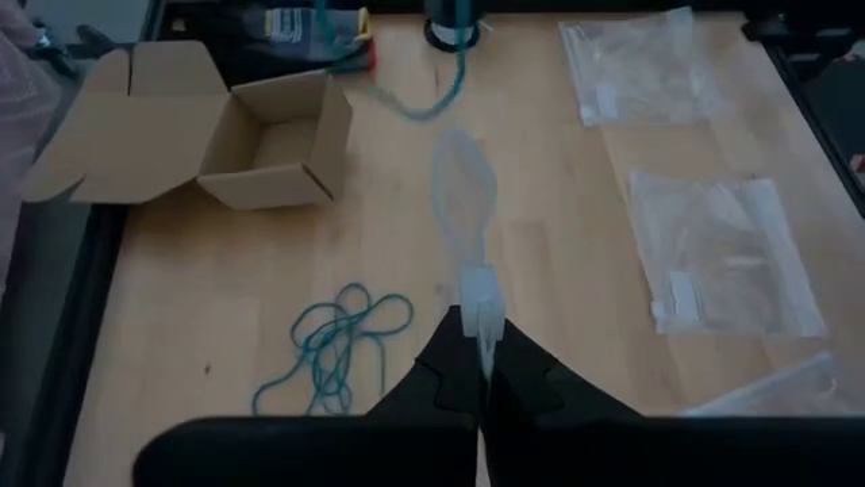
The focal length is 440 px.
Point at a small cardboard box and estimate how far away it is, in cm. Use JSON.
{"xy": [160, 130], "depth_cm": 38.1}
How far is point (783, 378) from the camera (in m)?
0.36
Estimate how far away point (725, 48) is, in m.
0.54
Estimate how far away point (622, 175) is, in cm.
44.6
